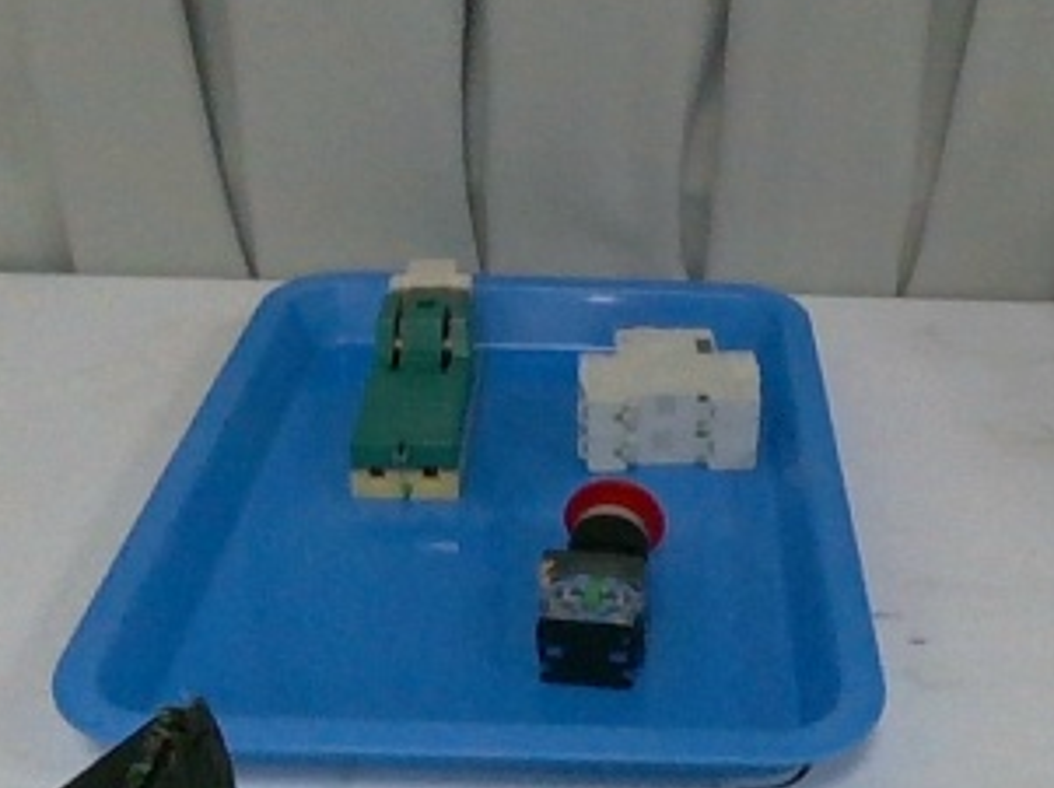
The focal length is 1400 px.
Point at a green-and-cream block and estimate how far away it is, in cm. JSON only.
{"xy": [411, 386], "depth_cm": 60.3}
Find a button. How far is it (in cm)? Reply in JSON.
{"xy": [597, 586], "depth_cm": 47.5}
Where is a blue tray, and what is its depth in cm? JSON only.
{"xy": [260, 586], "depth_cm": 52.6}
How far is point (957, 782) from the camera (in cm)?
44.9
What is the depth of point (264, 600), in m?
0.520
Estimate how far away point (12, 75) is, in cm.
67.6
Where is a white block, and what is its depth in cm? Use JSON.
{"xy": [670, 408], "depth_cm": 58.9}
